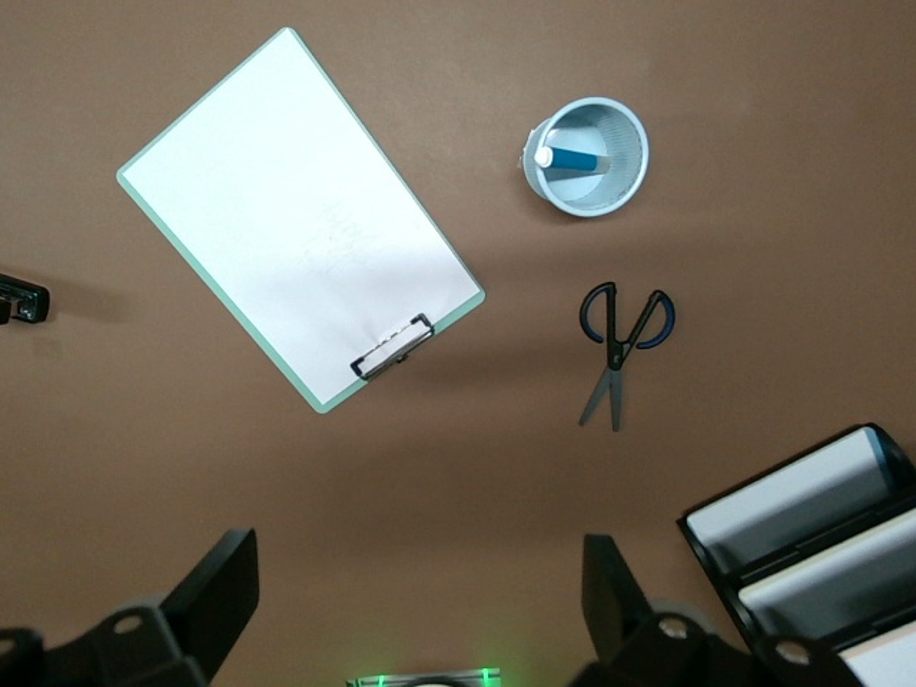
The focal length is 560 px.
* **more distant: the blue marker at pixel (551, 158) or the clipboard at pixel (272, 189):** the clipboard
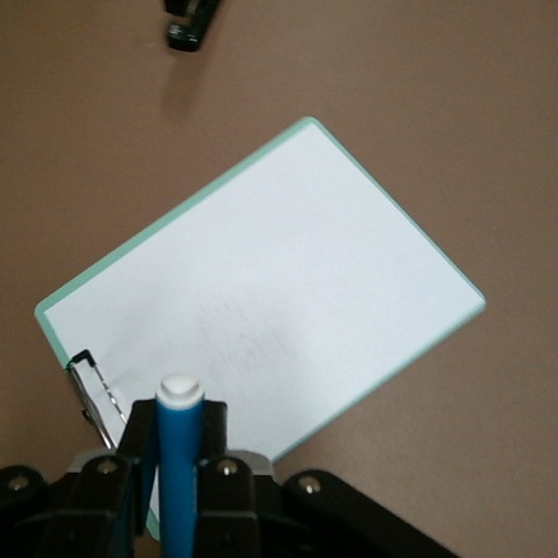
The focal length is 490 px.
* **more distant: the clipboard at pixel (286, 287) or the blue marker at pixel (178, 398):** the clipboard
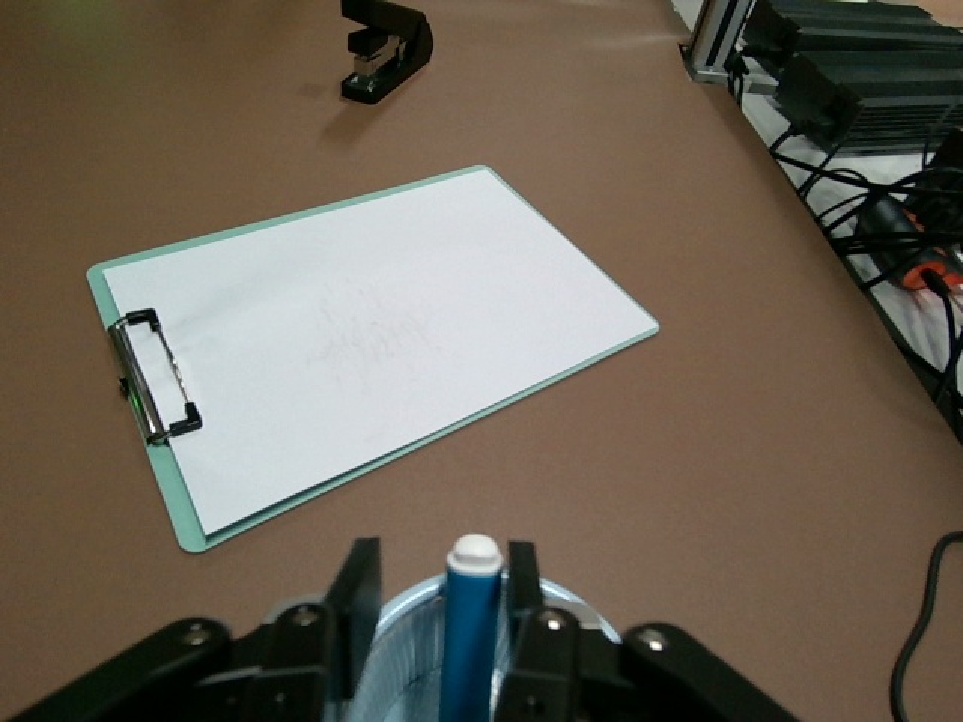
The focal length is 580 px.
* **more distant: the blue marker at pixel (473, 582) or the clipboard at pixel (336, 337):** the clipboard
